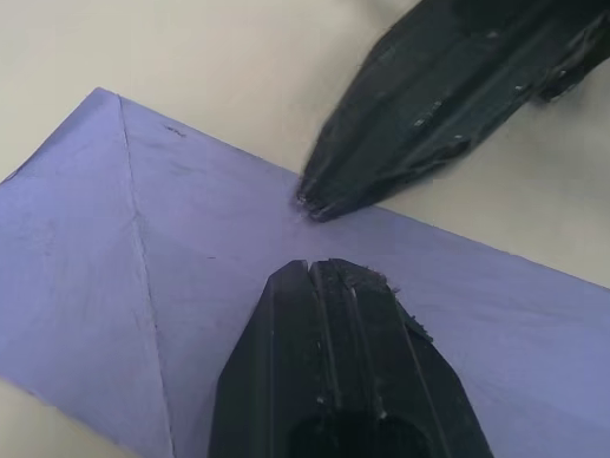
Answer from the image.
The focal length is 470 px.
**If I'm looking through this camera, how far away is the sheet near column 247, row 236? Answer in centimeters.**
9.8 centimeters or so.

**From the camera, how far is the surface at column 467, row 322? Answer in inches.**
The camera is 3.9 inches from the surface at column 467, row 322.

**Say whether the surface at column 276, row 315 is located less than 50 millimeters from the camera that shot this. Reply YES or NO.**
NO

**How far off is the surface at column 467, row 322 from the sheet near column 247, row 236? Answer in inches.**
Looks like 1.9 inches.

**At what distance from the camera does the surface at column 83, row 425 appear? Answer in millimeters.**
Looks like 77 millimeters.

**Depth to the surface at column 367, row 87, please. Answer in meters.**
I'd say 0.094 meters.

